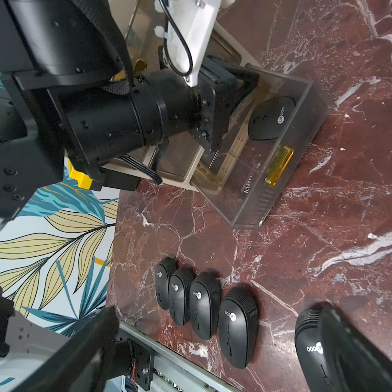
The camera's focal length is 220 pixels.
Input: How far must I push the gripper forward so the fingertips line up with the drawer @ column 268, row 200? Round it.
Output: 21 centimeters
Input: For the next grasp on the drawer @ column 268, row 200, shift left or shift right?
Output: Right
